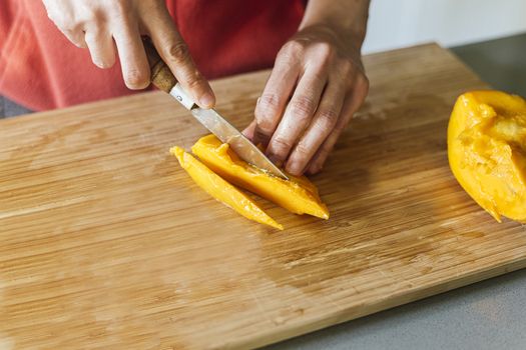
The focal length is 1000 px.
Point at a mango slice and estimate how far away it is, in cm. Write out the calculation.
Location: (260, 180)
Opposite edges: (192, 146), (328, 213)
Size in the image = √((328 - 192)² + (213 - 146)²) = 152 px
Real size ≈ 12.4 cm
Depth = focal length · real size / size in the image = 1000 · 12.4 / 152 = 81.6 cm
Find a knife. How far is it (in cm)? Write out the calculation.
Location: (207, 115)
Opposite edges: (142, 42), (288, 179)
Size in the image = √((288 - 142)² + (179 - 42)²) = 200 px
Real size ≈ 16.5 cm
Depth = focal length · real size / size in the image = 1000 · 16.5 / 200 = 82.5 cm
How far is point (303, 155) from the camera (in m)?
0.832
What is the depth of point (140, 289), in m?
0.756
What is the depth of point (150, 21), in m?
0.767
